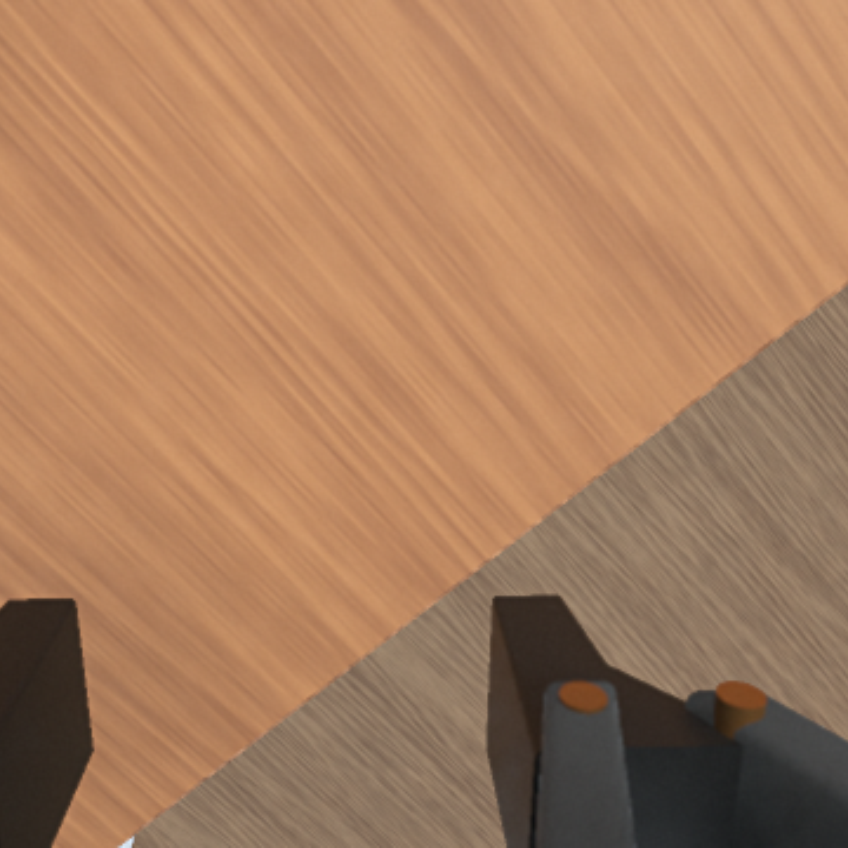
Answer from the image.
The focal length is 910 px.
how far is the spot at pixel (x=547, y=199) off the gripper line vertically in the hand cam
Jog 5.1 cm up.
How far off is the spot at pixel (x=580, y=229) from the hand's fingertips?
Approximately 14.5 cm.
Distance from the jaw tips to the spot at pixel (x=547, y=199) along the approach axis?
It's 12.3 cm.
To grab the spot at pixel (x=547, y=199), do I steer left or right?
Easy: right.
